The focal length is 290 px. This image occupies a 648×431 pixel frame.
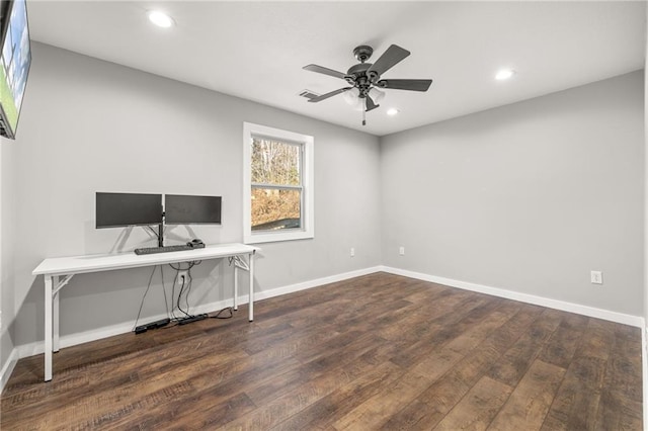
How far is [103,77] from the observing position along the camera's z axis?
265cm

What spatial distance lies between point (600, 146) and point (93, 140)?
505 centimetres

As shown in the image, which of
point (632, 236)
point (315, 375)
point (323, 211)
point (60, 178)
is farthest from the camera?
point (323, 211)

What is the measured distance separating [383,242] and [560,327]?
2859 millimetres

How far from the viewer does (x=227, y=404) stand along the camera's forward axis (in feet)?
5.64

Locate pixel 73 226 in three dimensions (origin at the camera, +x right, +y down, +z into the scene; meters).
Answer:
(-2.17, 0.09, 2.49)

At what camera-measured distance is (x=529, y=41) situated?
234 centimetres

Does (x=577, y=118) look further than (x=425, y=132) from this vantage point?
No

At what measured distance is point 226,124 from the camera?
3416mm

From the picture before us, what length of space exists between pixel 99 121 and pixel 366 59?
2.47 metres

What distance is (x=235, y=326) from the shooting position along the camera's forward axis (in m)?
2.86

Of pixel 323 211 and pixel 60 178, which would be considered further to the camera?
pixel 323 211

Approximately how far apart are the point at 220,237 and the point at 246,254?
405 millimetres

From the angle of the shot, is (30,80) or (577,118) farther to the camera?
(577,118)

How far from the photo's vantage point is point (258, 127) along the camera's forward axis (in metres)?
3.68

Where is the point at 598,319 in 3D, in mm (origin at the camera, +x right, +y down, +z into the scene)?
(2906, 1097, 3037)

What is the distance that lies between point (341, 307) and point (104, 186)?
8.89 ft

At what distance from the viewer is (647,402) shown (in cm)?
161

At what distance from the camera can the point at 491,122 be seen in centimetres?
388

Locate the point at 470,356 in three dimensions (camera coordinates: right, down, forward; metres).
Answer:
(1.16, 1.12, 2.28)

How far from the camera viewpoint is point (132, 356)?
227 cm

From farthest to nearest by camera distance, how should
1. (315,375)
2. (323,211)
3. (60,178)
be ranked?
1. (323,211)
2. (60,178)
3. (315,375)

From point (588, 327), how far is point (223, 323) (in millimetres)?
3637
